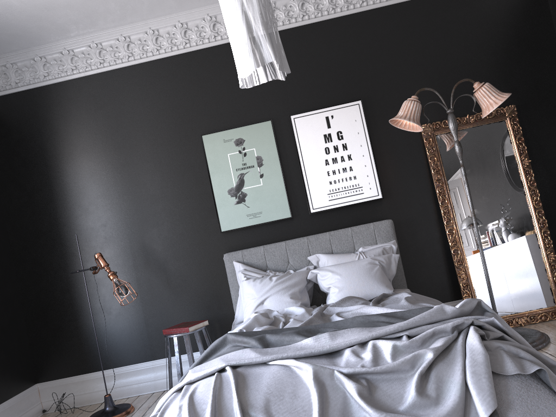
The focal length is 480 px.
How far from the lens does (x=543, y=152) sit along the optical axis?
16.4ft

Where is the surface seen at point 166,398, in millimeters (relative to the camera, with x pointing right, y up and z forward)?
(-642, -1042, 2784)

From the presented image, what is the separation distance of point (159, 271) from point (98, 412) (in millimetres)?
1486

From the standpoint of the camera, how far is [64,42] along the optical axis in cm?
522

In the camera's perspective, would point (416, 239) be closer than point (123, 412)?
No

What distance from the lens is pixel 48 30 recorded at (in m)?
4.94

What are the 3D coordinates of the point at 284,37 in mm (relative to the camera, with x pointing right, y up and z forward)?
(67, 1941, 5179)

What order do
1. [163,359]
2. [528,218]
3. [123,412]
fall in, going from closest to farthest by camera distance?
[123,412] < [528,218] < [163,359]

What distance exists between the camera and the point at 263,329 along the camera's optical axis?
11.0 feet

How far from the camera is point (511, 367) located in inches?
91.1

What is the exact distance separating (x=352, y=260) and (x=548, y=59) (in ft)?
9.67

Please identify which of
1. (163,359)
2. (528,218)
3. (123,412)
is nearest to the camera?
(123,412)

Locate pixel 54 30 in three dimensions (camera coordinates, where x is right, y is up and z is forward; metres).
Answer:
(-2.30, 1.93, 4.96)

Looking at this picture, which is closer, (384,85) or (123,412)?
(123,412)

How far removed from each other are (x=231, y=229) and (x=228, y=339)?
213 centimetres

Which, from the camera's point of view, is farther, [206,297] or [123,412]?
[206,297]

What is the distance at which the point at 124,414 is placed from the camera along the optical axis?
178 inches

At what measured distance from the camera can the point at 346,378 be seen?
238cm

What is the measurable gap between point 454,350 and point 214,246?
126 inches

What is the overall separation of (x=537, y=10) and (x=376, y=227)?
2.84m

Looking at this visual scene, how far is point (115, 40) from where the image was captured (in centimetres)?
521

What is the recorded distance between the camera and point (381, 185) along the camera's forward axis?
5.08 m

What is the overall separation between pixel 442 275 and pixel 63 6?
180 inches
